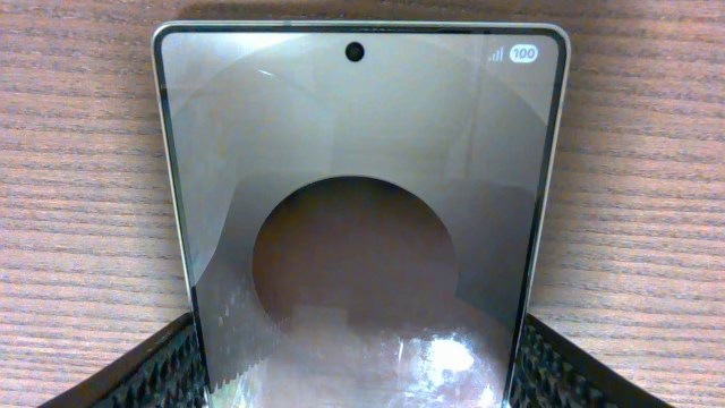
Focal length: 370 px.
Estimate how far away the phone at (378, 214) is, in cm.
8.3
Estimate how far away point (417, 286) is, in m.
0.086
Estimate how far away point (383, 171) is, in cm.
7.8
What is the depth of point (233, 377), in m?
0.095
